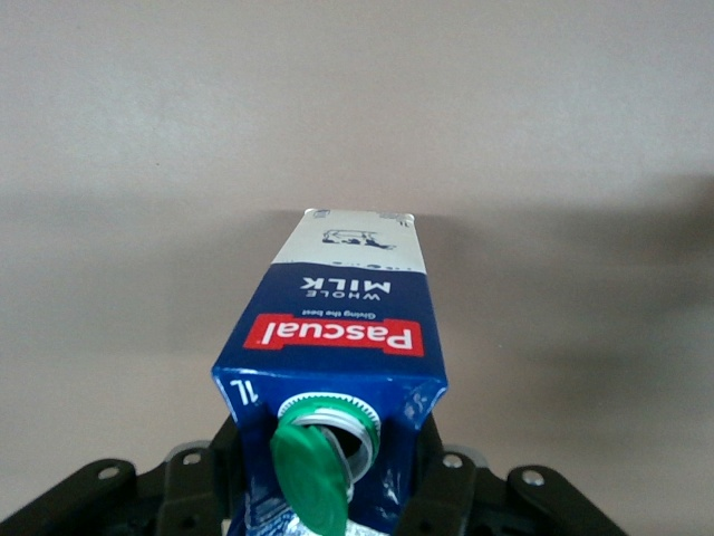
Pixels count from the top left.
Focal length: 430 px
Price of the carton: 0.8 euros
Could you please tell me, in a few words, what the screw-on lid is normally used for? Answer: Closing the container's opening
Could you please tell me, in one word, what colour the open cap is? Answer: Green
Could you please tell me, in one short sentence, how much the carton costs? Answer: The carton costs 0.8 euros.
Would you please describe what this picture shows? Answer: A blue and white Pascual whole milk carton with its green cap open is between two black gripper fingers, against a plain, pale surface.
which one is more distant the point at (52,92) or the milk seen at (335,334) Answer: point at (52,92)
Along the viewing direction, how far away is the point at (30,250) (inches)? Digits only. Answer: 15.0
Need depth of the point at (489,162) from the camera. In inches, please. Digits only. Answer: 14.3
Give the depth of the point at (228,61) relative to the camera. In inches, please. Digits only. Answer: 13.6
